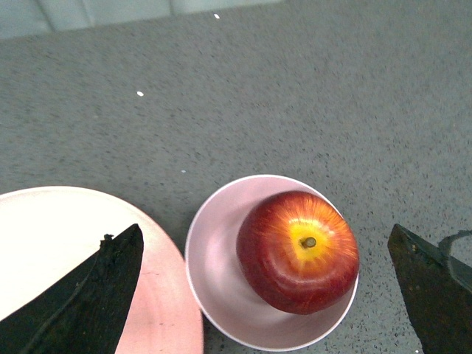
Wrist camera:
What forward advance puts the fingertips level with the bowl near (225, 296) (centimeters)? 6.8
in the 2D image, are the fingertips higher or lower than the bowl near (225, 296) higher
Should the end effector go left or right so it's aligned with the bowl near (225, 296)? left
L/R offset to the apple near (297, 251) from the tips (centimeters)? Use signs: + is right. 2.7
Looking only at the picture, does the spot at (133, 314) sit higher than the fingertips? no
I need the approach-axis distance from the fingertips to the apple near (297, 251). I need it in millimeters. 55
